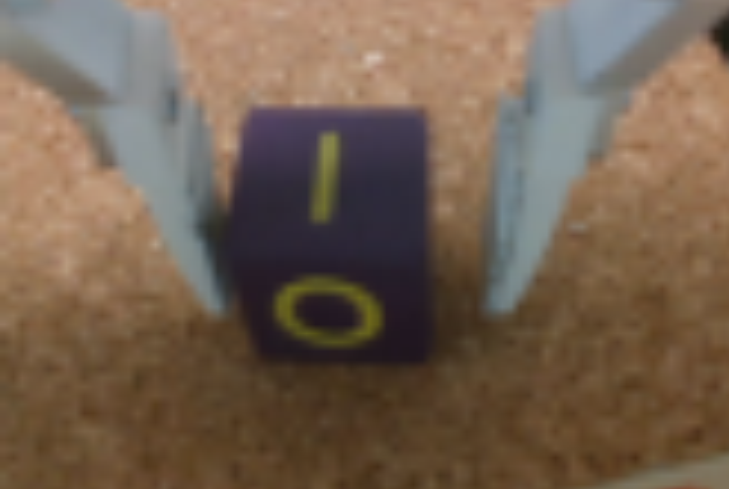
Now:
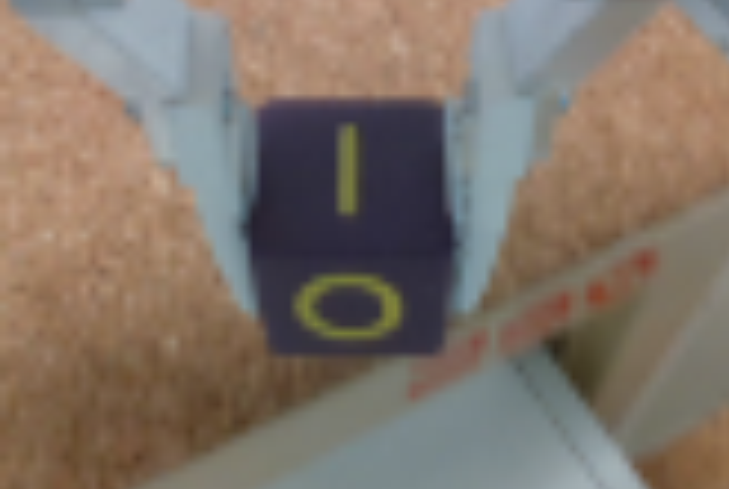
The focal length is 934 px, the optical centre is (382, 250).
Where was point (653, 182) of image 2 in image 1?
[706, 397]
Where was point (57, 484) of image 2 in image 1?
out of view
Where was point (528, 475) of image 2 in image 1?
out of view
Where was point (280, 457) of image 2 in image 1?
out of view
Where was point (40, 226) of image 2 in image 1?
out of view
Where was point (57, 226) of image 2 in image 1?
out of view
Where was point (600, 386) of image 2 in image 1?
out of view
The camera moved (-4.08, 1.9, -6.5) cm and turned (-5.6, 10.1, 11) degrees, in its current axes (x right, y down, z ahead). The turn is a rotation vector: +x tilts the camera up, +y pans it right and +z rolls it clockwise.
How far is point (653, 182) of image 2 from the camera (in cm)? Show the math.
Same point in image 1: (706, 397)
Lens distortion: small
With the camera's turn undone = (706, 397) rotated by (5.6, -10.1, -11) degrees = (542, 255)
Parallax in x = 542 - 653 = -111 px
Pixels from centre = 542 - 382 = 160 px
Depth = (focal length * move right - pixels from centre * move ahead) / parallax = (934 * (-4.08) - 160 * (-6.5)) / (-111) = (-3810.72 - (-1040)) / (-111) = -2770.72 / (-111) = 25.0 cm
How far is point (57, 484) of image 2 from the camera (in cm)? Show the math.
Same point in image 1: out of view, so can't triangulate
Estimated depth ≈ 20.9 cm
